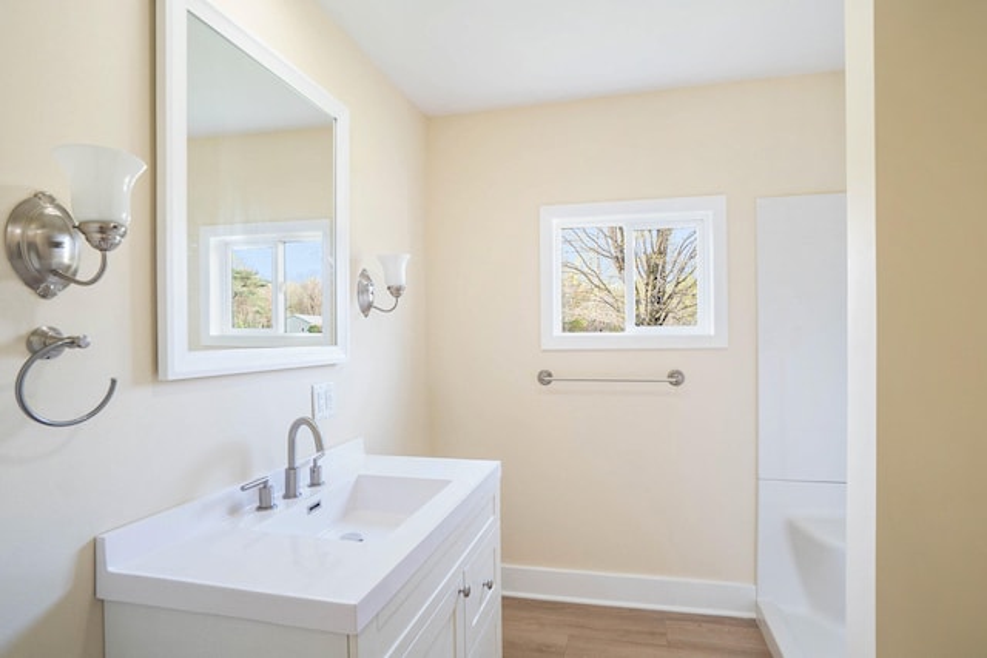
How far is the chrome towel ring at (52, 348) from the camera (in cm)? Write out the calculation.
Edges: (15, 379), (117, 379)
Real size ≈ 18.3 cm
Apparent size = 117 - 15 = 102 px
Focal length ≈ 530 px
Depth = focal length * real size / apparent size = 530 * 18.3 / 102 = 95.1 cm
